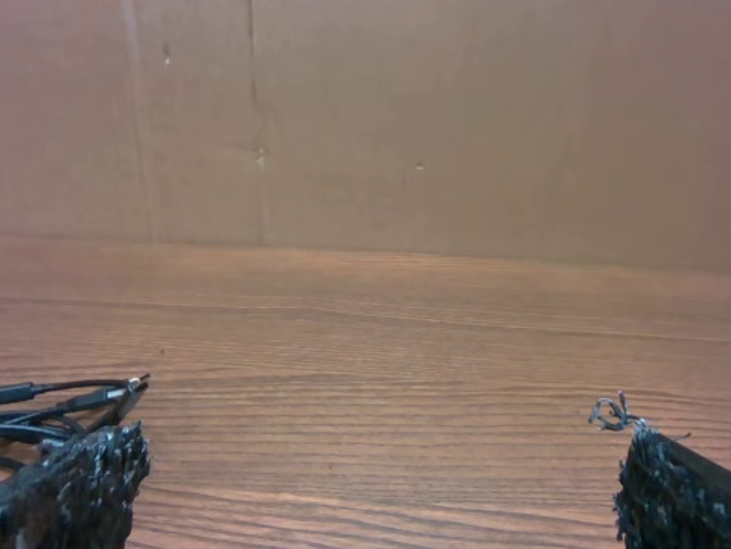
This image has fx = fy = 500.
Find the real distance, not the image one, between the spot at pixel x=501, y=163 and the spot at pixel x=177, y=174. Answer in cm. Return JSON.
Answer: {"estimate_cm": 39.7}
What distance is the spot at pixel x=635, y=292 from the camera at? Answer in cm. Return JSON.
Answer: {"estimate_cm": 55.0}
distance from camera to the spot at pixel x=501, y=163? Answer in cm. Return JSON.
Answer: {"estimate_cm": 58.2}
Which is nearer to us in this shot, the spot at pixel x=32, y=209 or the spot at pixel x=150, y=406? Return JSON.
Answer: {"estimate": "spot at pixel x=150, y=406"}
